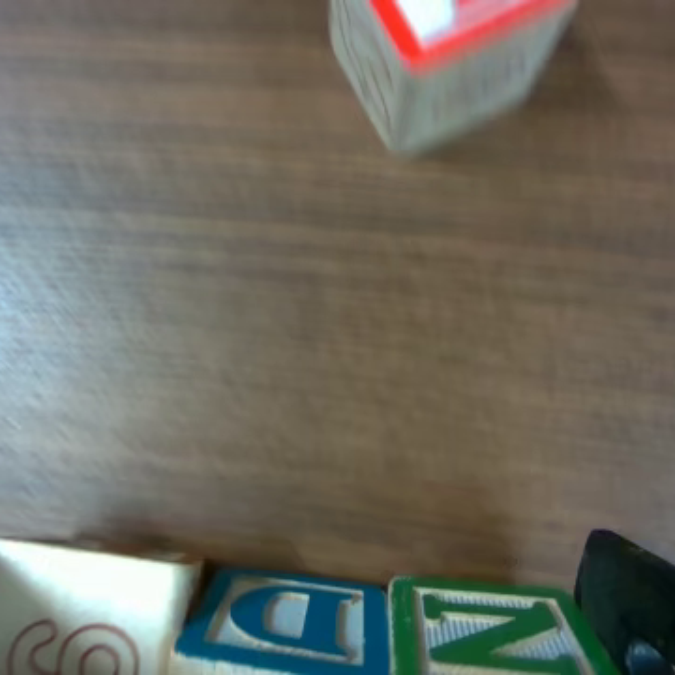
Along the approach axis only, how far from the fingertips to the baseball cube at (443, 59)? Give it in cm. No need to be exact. Around 3 centimetres
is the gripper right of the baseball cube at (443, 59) No
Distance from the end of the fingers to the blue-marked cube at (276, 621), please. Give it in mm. Around 9 millimetres
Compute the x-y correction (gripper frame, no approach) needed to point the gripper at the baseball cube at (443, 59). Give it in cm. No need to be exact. Right 2 centimetres and up 7 centimetres
